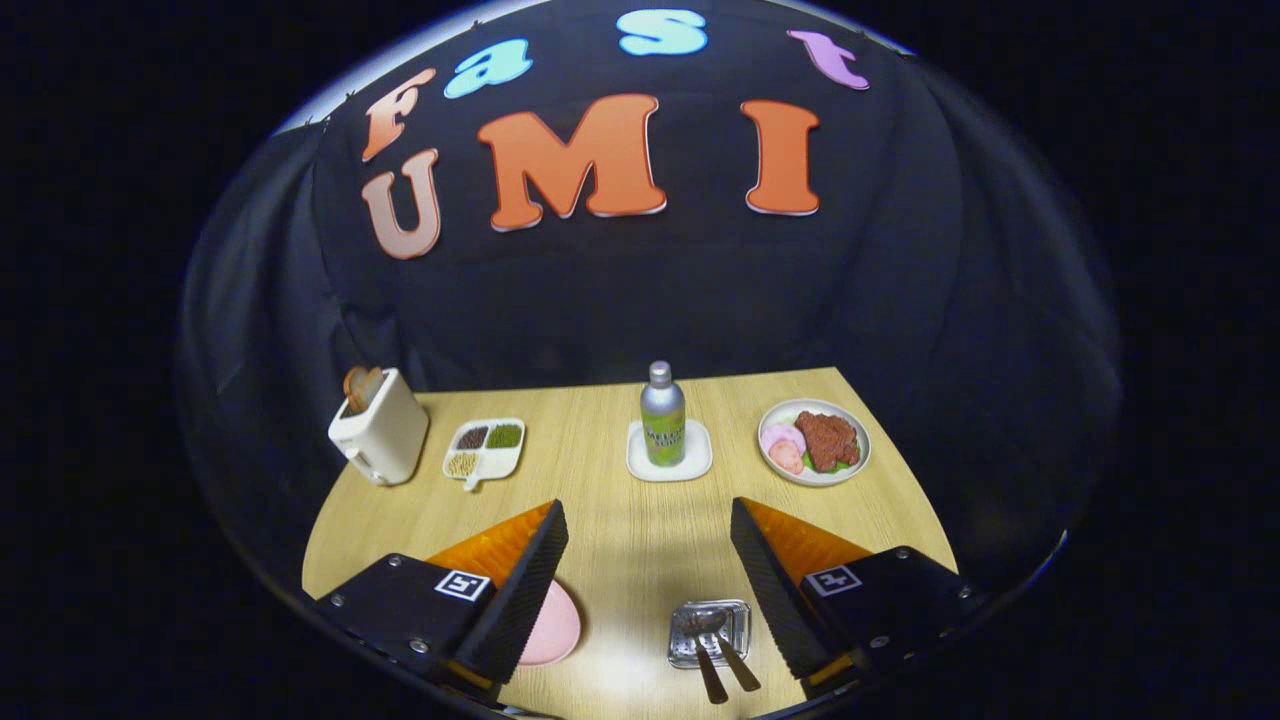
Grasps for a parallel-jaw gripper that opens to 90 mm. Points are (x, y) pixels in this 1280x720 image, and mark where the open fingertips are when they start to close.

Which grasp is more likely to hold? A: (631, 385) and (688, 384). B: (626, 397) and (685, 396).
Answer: A

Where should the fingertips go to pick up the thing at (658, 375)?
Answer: [[639, 381], [680, 379]]

